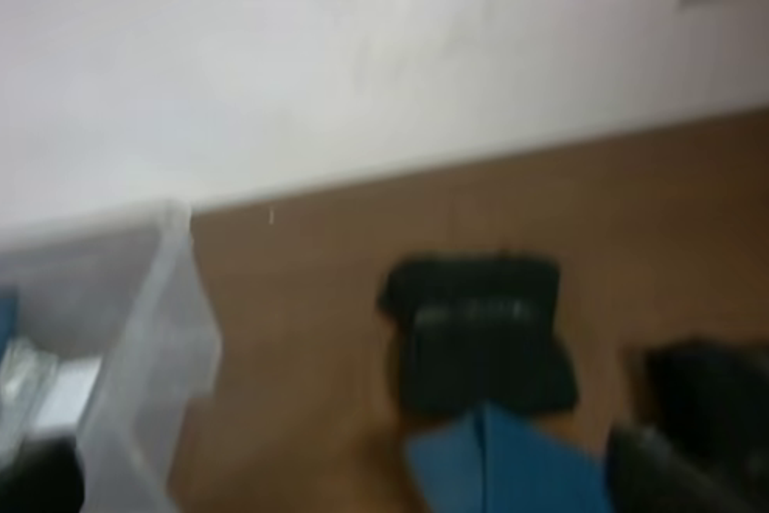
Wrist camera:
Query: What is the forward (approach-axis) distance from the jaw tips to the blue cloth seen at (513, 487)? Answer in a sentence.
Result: The blue cloth seen at (513, 487) lies ahead of the gripper tips, along the gripper axis, by 10.7 cm.
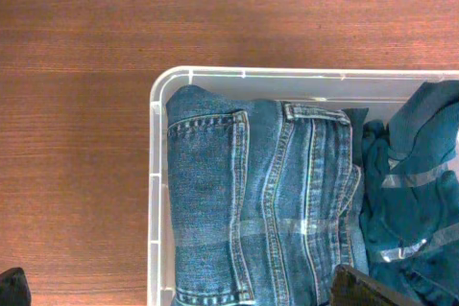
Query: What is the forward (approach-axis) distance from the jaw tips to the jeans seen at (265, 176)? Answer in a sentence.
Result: The jeans seen at (265, 176) lies ahead of the gripper tips, along the gripper axis, by 16.6 cm.
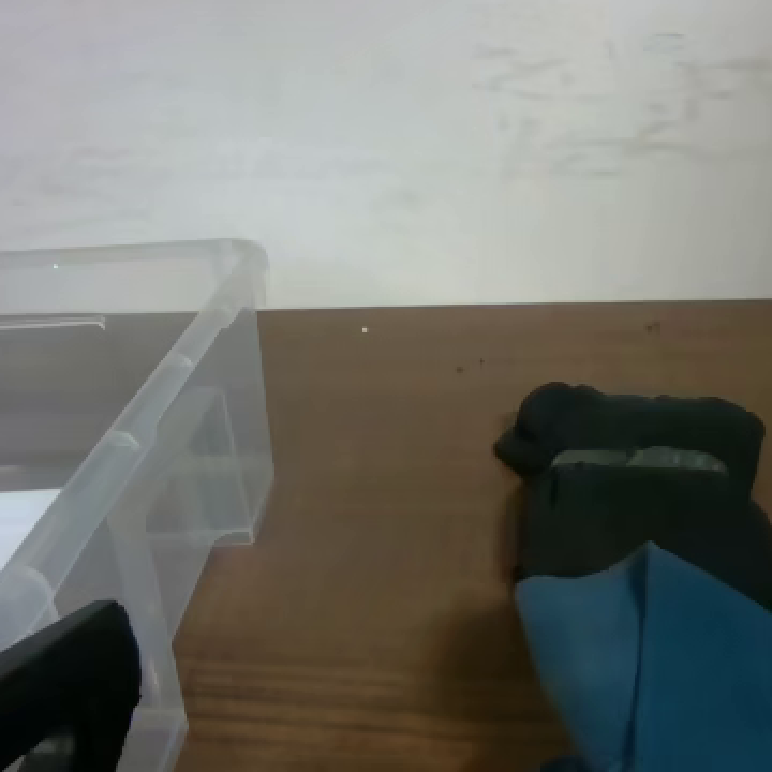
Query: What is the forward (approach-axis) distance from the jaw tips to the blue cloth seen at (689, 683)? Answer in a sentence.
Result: The blue cloth seen at (689, 683) lies ahead of the gripper tips, along the gripper axis, by 7.5 cm.
